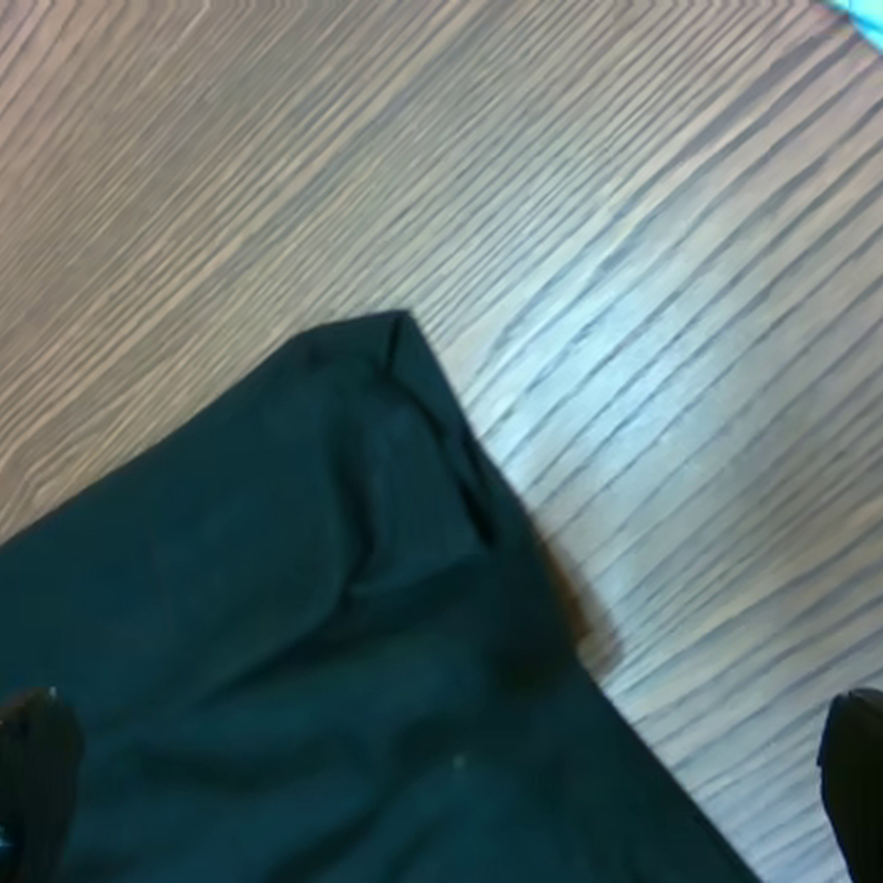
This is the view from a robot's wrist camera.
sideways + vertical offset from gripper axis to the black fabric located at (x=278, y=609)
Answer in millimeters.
65 mm to the left; 112 mm down
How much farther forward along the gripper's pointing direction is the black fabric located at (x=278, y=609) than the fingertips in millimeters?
173 mm
